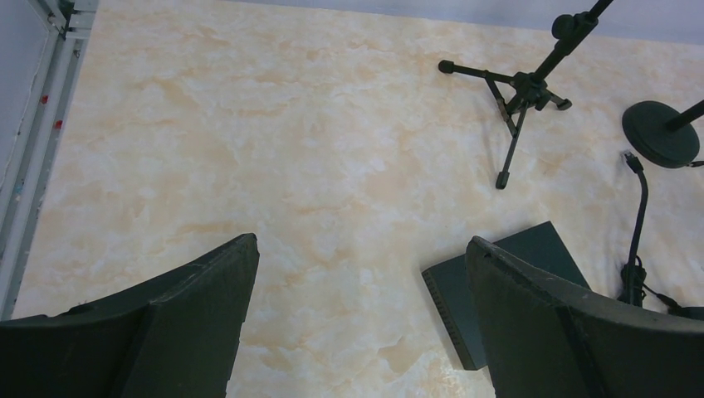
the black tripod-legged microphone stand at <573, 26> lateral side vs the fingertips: right
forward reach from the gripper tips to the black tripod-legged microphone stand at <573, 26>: 261 millimeters
